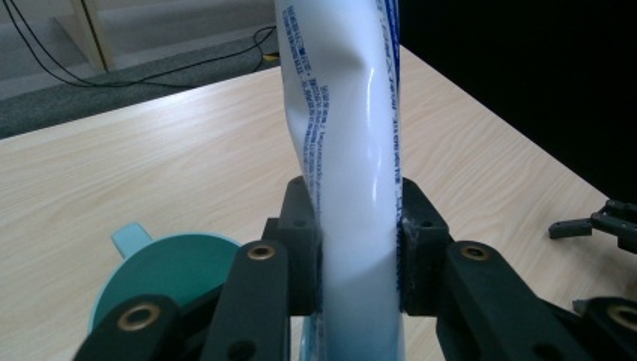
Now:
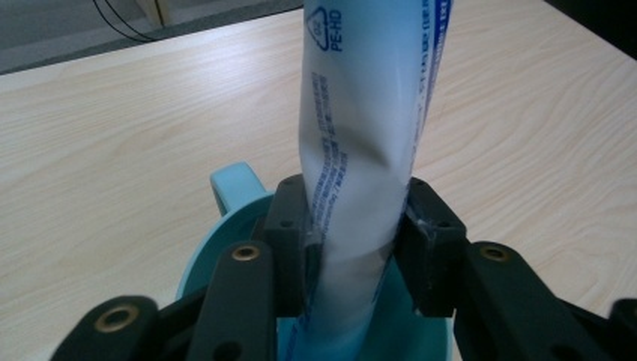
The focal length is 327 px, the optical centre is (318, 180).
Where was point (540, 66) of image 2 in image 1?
[421, 122]
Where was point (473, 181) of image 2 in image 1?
hidden
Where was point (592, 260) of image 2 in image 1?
hidden
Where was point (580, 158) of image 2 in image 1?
[446, 197]
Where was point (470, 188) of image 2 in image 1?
hidden
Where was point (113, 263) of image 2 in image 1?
[49, 317]
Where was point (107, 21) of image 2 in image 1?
[43, 67]
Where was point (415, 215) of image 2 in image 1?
on the gripper
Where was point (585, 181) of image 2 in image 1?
[448, 215]
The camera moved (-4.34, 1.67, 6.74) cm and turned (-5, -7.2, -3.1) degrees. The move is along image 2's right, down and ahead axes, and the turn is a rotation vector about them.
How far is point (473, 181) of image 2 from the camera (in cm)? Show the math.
Same point in image 1: hidden, so can't triangulate
Depth by eye: about 26.7 cm
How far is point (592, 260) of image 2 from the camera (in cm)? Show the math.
Same point in image 1: hidden, so can't triangulate
Depth by eye: about 24.2 cm
